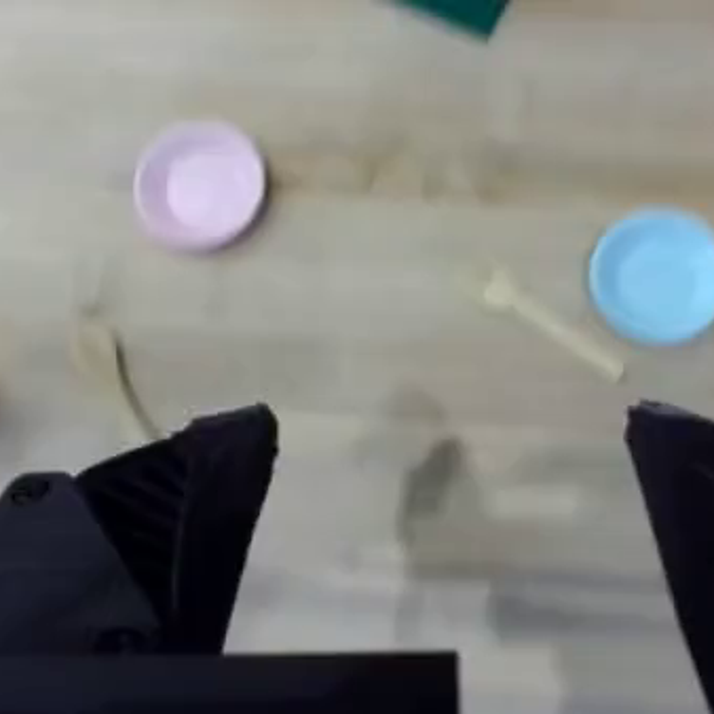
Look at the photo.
Q1. How wide is the pink plate @ 199,182 from the gripper's point of view, in millimeters? Number only.
A1. 80

Q2. Estimate the real-world distance between the blue plate @ 660,273 and the pink plate @ 199,182. (in millimeters) Number only.
A2. 283

